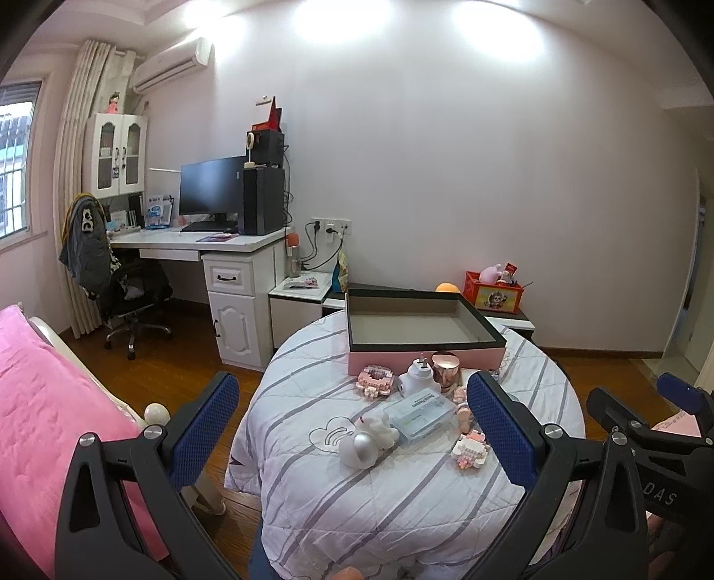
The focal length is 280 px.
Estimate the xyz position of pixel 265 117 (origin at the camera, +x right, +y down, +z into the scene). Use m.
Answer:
(-0.469, -0.971, 1.233)

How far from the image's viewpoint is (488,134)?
1.292 metres

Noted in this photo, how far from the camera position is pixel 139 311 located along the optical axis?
1.420 m

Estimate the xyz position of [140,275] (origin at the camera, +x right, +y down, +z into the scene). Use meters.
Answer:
(-1.405, -0.122, 1.442)

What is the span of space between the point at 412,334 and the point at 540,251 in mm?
1485

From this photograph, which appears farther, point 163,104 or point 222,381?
point 163,104

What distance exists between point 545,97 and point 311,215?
181.3cm

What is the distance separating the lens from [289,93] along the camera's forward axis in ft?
4.545

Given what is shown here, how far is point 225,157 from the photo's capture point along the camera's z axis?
159.6cm

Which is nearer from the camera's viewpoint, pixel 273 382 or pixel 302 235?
pixel 273 382

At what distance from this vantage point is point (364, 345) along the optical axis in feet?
1.369

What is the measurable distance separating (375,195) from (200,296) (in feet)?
5.207

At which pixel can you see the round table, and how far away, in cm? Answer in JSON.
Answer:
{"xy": [402, 500], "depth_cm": 22.5}

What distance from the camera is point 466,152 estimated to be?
1.364m

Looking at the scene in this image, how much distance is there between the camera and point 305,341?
1.690ft

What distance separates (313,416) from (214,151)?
6.396ft

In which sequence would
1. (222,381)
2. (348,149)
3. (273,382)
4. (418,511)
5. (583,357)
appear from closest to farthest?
(222,381) < (418,511) < (273,382) < (348,149) < (583,357)

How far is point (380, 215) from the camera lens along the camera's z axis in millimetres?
1590
